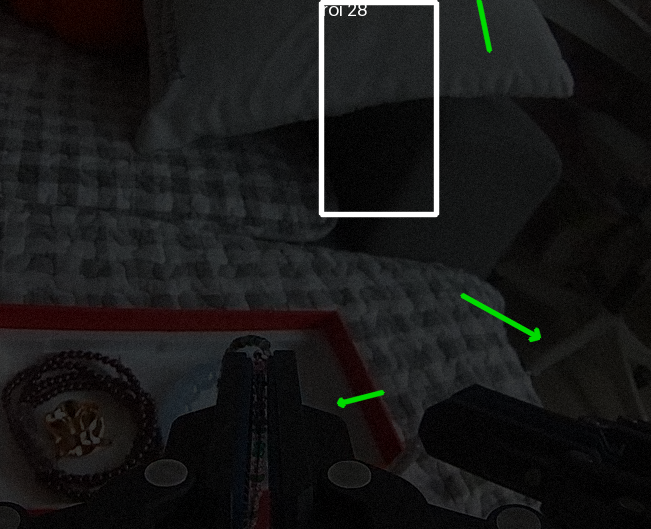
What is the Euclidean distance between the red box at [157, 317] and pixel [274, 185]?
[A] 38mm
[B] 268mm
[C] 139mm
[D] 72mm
B
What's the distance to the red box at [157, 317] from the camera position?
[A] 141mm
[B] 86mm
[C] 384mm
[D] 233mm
D
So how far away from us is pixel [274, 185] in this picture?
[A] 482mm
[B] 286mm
A
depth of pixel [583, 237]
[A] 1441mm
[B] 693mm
A
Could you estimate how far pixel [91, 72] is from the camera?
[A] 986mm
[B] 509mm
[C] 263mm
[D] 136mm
B
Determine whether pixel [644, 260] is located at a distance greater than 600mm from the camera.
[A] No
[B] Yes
B
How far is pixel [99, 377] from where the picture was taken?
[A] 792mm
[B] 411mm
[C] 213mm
C
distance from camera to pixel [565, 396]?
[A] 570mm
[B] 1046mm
B
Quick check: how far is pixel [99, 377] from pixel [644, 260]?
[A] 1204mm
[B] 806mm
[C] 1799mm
A
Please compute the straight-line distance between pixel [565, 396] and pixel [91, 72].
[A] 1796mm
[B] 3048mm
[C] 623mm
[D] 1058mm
D
